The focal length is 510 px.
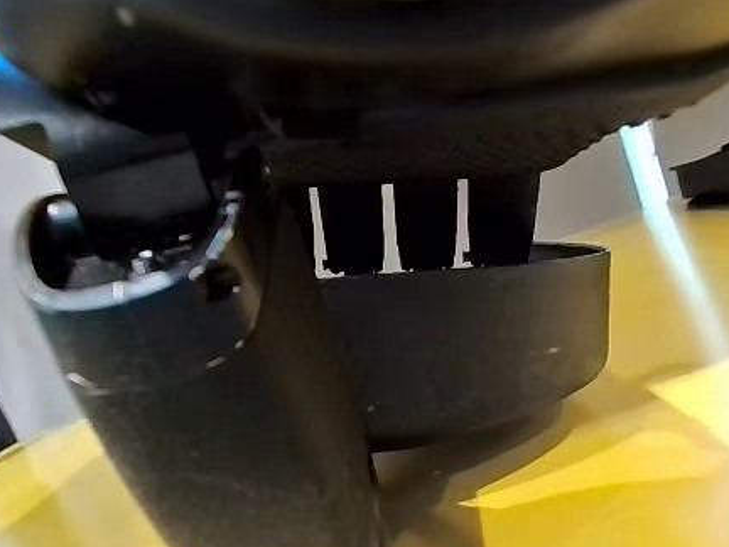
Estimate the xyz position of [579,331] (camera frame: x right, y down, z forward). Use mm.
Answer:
(47, 13, 109)

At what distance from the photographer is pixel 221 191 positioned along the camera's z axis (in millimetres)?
58

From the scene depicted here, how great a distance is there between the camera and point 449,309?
94 millimetres

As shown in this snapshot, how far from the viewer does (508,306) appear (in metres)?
0.099

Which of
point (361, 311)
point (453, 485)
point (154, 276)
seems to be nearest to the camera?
point (154, 276)

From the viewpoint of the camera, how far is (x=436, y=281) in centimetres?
9.3

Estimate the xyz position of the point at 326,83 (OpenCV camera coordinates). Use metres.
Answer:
(-0.004, -0.020, 0.055)

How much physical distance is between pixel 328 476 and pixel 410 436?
1.52 inches

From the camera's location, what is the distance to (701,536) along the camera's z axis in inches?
3.37

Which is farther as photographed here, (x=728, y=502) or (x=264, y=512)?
(x=728, y=502)

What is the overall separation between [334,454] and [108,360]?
0.097 ft

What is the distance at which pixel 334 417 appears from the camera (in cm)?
6.5

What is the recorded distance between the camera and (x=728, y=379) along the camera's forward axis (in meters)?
0.132

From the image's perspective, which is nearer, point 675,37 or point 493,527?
point 675,37

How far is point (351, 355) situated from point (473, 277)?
2.7cm

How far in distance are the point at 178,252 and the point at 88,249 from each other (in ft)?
0.039

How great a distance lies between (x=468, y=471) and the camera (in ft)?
0.431

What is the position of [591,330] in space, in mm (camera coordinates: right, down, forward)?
(51, 13, 113)

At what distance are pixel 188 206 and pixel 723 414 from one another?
0.128 meters

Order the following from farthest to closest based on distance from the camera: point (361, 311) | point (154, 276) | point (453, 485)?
point (453, 485)
point (361, 311)
point (154, 276)

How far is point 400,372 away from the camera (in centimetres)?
9.4

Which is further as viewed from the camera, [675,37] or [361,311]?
[361,311]

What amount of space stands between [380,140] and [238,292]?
0.030 metres
